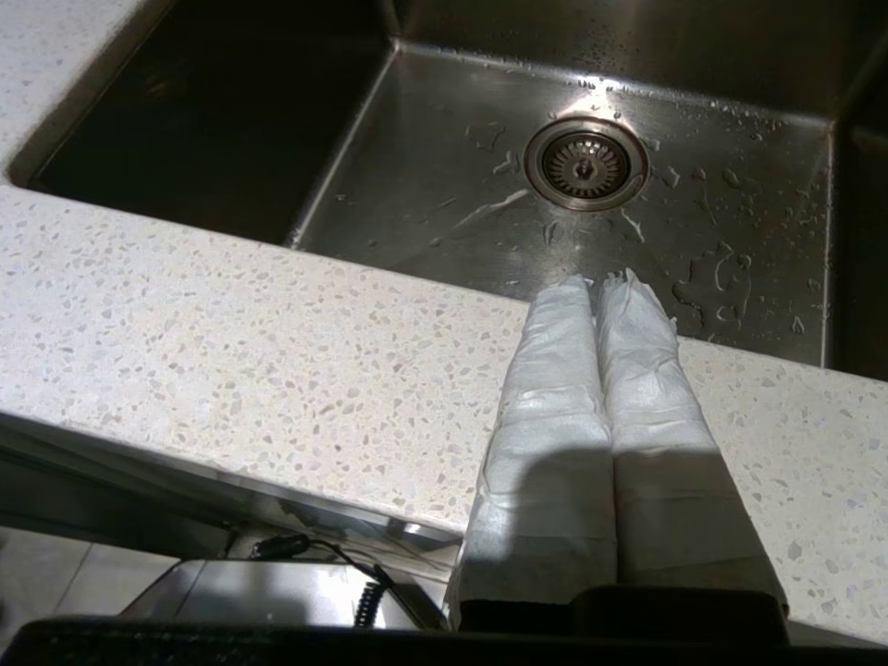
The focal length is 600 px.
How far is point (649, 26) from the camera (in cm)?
57.4
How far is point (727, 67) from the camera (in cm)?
59.0
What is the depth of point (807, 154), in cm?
59.7
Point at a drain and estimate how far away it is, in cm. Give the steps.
Pixel: (585, 155)
Edges: (525, 165), (645, 165)
Apparent size = 645 - 525 = 120 px
Physical size ≈ 11.9 cm
Depth = focal length × physical size / apparent size = 600 × 11.9 / 120 = 59.5 cm
